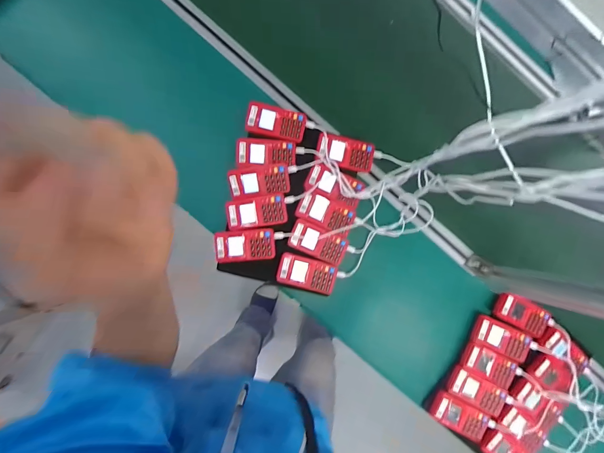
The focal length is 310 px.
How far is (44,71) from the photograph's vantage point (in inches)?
23.57

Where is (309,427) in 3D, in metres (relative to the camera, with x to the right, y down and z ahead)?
(0.012, 0.313, 0.485)

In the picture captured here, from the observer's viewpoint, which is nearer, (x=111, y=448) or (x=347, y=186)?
(x=111, y=448)

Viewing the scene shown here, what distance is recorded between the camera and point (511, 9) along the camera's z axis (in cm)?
25.8

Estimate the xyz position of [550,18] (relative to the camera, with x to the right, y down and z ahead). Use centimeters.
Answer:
(19.6, -16.4, 24.4)

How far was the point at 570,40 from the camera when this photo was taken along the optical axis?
244 millimetres

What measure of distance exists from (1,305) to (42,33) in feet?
2.06

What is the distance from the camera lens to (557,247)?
0.67m

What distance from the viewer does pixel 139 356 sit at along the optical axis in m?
0.31

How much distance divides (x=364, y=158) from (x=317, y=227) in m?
0.18

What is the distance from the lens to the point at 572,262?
0.65 meters

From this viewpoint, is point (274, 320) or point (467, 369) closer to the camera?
point (467, 369)

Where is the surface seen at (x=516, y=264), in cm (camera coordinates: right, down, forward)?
(50.4, 8.9, 72.9)

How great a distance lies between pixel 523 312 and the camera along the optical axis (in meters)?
0.69

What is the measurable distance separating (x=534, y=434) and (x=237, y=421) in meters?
0.70

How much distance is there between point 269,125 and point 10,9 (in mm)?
469

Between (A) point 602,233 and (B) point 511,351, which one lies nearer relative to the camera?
(A) point 602,233

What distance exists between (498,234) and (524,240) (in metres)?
0.05

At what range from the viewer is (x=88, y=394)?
0.26m

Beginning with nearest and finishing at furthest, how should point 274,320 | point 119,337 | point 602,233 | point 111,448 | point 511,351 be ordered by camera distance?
point 111,448, point 119,337, point 602,233, point 511,351, point 274,320

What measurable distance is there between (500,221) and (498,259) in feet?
0.30

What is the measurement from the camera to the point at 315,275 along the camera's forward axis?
0.65m

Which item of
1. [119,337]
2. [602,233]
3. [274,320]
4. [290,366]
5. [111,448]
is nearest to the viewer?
[111,448]
